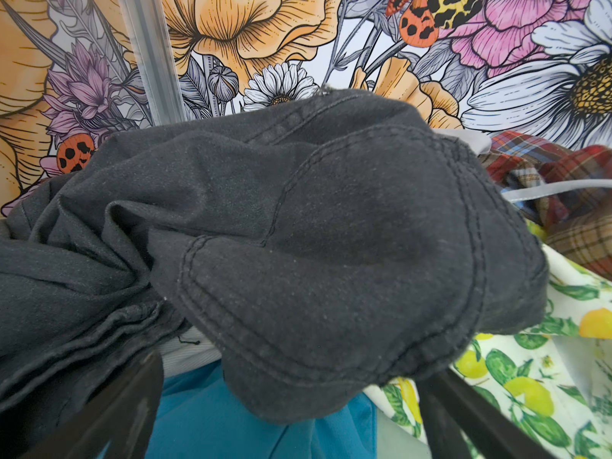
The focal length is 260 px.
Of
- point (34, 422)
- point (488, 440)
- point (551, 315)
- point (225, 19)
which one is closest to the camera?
point (488, 440)

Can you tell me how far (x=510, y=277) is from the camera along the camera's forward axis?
0.103 m

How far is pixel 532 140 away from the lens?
37.9cm

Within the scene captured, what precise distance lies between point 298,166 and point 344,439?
0.483ft

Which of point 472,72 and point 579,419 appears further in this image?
point 472,72

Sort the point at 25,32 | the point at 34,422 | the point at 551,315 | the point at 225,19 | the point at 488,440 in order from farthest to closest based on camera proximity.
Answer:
the point at 225,19 → the point at 25,32 → the point at 551,315 → the point at 34,422 → the point at 488,440

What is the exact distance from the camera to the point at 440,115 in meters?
0.401

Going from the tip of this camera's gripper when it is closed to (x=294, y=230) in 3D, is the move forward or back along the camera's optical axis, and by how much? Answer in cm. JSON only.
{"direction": "forward", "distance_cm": 3.5}

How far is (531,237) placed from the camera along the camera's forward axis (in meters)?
0.130

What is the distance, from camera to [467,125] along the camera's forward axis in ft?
1.328

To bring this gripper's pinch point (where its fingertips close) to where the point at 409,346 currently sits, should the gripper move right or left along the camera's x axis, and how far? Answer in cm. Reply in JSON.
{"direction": "right", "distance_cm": 4.0}

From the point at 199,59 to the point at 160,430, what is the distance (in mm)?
441

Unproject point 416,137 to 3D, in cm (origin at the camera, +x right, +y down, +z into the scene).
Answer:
(4.9, -3.9, 11.8)

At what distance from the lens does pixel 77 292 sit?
141 millimetres

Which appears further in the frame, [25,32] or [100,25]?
[100,25]

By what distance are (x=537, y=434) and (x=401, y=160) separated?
0.587ft

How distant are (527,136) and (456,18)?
184 millimetres

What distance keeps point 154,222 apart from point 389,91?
1.226ft

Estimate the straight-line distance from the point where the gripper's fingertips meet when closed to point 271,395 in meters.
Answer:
0.010

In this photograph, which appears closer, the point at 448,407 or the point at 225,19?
the point at 448,407

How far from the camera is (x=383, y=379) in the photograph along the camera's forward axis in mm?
88

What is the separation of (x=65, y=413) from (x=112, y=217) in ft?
0.292

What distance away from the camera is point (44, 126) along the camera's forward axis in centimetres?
24.5

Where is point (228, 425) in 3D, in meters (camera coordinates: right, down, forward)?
(-0.034, 0.078, 0.111)

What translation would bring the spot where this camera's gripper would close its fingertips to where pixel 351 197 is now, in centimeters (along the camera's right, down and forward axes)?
(2.6, -6.1, 1.6)

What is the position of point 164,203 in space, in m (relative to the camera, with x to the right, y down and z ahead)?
(-0.079, -0.014, 0.138)

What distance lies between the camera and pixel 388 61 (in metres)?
0.363
